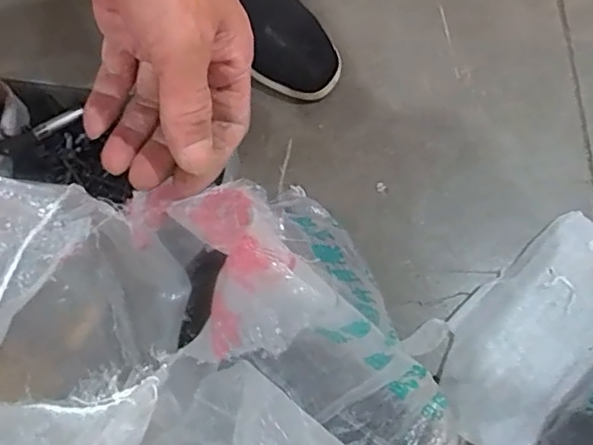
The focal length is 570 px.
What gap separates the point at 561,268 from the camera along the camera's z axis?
544 millimetres

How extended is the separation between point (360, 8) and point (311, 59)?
107 mm

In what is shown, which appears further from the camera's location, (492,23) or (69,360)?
(492,23)

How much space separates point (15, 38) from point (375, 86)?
1.370 ft

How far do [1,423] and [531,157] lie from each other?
539 mm

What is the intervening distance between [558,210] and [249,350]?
416 mm

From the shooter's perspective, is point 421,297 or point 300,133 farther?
point 300,133

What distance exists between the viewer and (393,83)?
0.637 m

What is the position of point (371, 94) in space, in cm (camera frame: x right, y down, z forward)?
(8.3, -14.0, 63.3)

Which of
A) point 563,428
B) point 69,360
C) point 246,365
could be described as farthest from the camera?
point 563,428

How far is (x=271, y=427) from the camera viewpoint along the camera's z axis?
0.350m

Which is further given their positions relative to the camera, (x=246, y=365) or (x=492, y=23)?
(x=492, y=23)

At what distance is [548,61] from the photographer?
2.152 ft

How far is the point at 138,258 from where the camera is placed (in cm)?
46.6

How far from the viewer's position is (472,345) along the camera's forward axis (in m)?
0.534

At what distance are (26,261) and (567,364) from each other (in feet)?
1.518

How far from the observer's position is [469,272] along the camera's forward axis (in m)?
0.570

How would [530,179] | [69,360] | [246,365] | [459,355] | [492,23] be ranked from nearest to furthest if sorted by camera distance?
[246,365] < [69,360] < [459,355] < [530,179] < [492,23]

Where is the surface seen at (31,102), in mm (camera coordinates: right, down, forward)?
(-261, -118, 569)

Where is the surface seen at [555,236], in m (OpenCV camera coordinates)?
(0.255, 0.014, 0.562)

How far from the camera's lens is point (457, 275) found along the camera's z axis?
56.9cm

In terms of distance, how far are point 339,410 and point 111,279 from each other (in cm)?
21.0

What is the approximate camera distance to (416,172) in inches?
23.90
